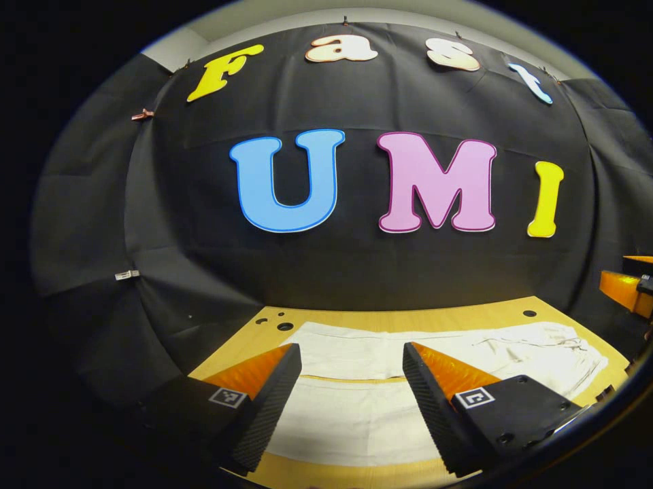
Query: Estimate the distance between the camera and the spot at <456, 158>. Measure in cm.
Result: Around 44.1 centimeters.
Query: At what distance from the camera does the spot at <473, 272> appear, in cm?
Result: Around 53.9 centimeters.
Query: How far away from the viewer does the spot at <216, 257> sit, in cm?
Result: Around 66.1 centimeters.
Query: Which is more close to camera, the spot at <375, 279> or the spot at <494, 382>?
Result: The spot at <494, 382>.
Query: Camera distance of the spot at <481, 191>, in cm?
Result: Around 45.4 centimeters.
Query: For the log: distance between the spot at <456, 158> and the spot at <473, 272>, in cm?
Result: Around 38.0 centimeters.
